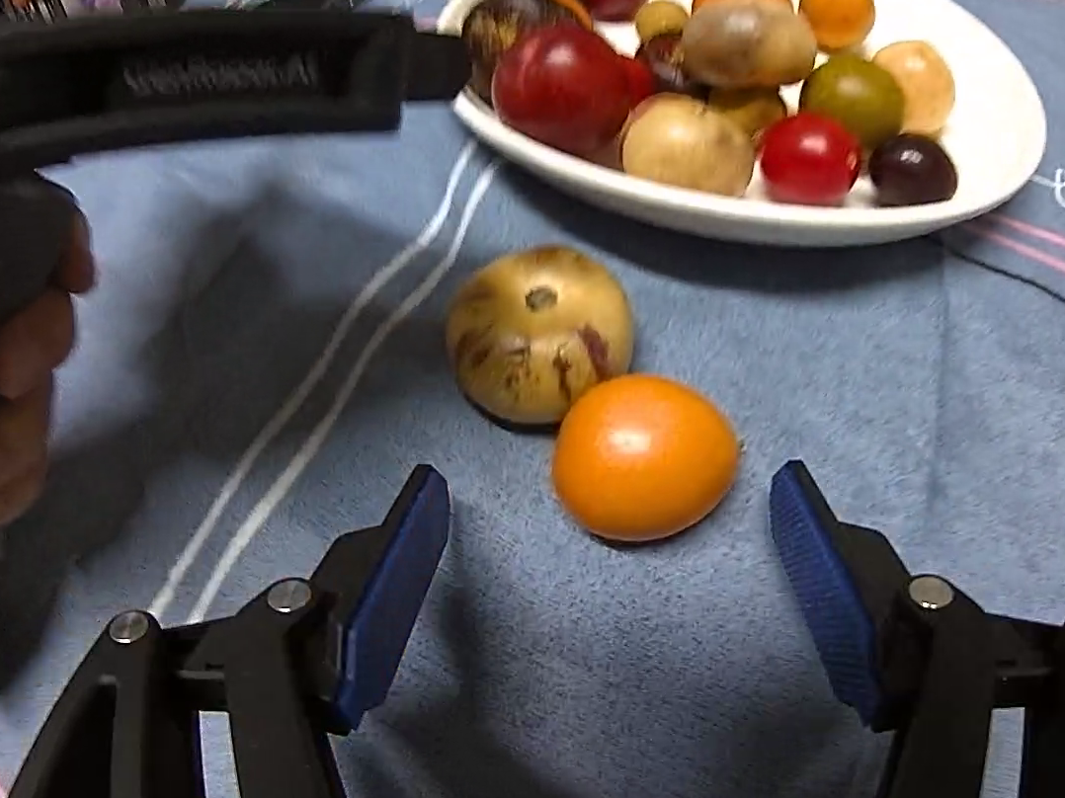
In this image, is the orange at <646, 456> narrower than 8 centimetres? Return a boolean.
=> True
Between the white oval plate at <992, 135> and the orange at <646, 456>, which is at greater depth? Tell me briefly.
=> The white oval plate, I'd say.
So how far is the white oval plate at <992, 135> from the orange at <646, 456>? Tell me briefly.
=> The distance is about 19.5 centimetres.
